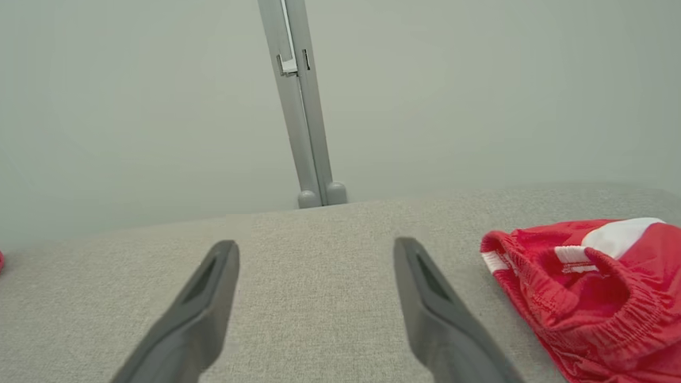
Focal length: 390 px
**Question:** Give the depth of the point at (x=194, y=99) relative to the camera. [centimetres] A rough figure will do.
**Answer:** 69 cm.

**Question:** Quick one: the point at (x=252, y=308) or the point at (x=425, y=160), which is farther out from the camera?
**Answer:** The point at (x=425, y=160).

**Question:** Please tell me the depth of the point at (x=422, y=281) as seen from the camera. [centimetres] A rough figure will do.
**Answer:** 9 cm.

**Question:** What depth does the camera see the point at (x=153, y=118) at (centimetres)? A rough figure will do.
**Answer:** 71 cm.

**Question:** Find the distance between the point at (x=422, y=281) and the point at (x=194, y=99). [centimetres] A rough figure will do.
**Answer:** 69 cm.

